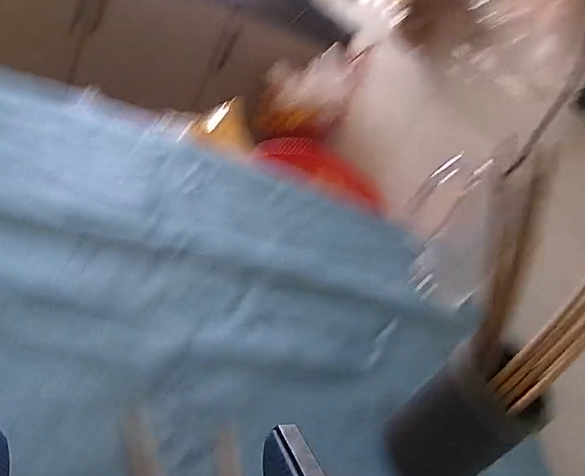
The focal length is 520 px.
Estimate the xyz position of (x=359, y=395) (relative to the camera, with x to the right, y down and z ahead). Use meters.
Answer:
(0.054, 0.114, 0.374)

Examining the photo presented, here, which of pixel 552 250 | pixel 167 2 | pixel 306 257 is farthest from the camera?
pixel 167 2

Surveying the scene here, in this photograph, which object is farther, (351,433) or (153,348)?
(351,433)

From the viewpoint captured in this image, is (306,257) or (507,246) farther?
(306,257)

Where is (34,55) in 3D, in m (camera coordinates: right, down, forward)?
(-0.686, -0.540, 1.268)

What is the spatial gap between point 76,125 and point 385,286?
1.137 ft

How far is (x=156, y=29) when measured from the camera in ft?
4.332

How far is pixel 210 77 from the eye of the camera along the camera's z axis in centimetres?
143.2

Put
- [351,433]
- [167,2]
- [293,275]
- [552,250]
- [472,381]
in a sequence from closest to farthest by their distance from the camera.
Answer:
[472,381]
[351,433]
[293,275]
[552,250]
[167,2]

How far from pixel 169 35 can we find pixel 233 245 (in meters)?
1.100

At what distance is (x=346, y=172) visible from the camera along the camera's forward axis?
3.349ft

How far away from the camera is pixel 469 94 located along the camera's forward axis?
36.45 inches

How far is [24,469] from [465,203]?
1.606ft

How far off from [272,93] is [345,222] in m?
0.807

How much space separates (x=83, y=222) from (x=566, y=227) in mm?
626

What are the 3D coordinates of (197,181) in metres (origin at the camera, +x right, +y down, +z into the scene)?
(-0.090, -0.055, 0.493)

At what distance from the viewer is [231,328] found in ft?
1.162

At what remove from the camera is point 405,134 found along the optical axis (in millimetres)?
1093

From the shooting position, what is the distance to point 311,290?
1.461 feet

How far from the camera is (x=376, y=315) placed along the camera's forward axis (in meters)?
0.471

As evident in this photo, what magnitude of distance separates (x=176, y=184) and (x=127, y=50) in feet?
3.419

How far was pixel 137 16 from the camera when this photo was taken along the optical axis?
4.221 feet

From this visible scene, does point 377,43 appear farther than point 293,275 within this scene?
Yes
